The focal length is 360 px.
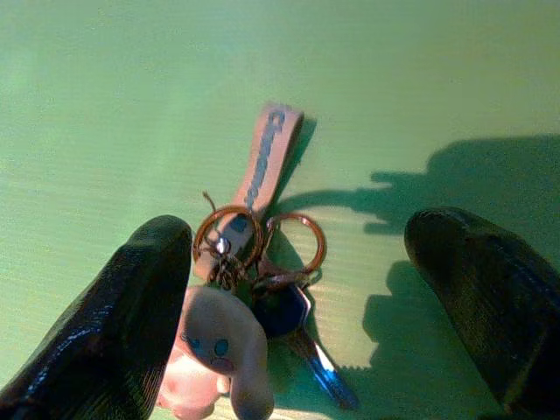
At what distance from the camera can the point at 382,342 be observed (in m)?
0.108

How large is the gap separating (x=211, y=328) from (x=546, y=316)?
0.254 ft

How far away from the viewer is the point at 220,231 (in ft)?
0.393

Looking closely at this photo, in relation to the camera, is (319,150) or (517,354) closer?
(517,354)

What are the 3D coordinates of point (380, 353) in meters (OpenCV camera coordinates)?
(0.030, 0.044, 0.107)

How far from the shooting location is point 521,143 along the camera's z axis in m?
0.109

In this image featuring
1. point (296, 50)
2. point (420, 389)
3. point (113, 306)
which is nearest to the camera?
point (113, 306)

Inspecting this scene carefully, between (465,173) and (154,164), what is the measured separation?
0.372 feet

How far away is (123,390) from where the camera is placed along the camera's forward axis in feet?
0.209

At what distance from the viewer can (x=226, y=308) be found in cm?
10.3

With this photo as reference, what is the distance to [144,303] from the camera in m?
0.067

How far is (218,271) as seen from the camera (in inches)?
4.54

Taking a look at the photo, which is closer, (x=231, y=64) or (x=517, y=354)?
(x=517, y=354)

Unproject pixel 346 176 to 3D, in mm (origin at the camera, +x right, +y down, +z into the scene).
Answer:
(23, -11, 121)

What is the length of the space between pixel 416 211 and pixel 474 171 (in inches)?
0.85

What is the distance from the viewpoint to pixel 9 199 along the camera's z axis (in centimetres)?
15.8

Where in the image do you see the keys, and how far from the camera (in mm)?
(286, 311), 112 mm

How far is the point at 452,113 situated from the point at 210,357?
106 mm
